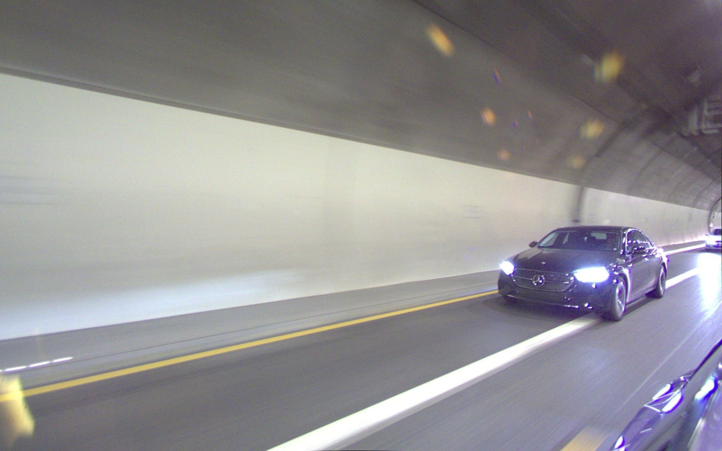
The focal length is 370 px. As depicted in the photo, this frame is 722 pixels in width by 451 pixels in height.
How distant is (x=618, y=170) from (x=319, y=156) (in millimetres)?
16856

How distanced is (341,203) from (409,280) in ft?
7.89

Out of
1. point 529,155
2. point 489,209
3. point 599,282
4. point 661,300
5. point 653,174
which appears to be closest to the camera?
point 599,282

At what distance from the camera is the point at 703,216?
37.3 metres

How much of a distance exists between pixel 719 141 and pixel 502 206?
21.3 m

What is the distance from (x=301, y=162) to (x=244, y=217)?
149 centimetres

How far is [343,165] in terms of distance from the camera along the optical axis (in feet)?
25.3

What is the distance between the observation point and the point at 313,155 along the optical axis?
7220 millimetres

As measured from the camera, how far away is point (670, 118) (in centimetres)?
1650

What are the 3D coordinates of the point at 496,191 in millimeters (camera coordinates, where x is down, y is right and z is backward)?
(-892, 4340, -11580)

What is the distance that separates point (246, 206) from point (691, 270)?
1425 centimetres

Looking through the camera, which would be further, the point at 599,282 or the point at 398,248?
the point at 398,248

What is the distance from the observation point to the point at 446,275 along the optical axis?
952 cm

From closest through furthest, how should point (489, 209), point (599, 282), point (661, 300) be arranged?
point (599, 282) < point (661, 300) < point (489, 209)

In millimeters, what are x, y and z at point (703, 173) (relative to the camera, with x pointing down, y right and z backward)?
(-3407, 25999, -27938)

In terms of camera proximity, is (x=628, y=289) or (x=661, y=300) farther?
(x=661, y=300)

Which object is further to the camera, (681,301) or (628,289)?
(681,301)

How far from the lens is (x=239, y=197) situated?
6374 mm

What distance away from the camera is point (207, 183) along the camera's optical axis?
602 cm

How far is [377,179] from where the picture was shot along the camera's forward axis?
329 inches

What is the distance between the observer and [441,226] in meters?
9.84

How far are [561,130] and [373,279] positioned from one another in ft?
29.4

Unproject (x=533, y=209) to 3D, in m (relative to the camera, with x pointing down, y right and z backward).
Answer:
(-0.40, 6.30, -13.27)
